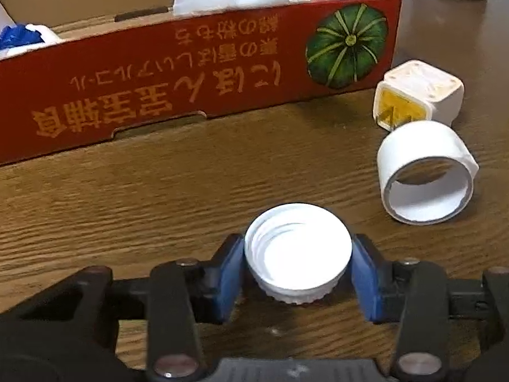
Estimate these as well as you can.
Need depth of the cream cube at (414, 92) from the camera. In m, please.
0.227
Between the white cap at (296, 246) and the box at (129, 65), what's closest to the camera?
white cap
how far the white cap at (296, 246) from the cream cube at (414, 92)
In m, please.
0.118
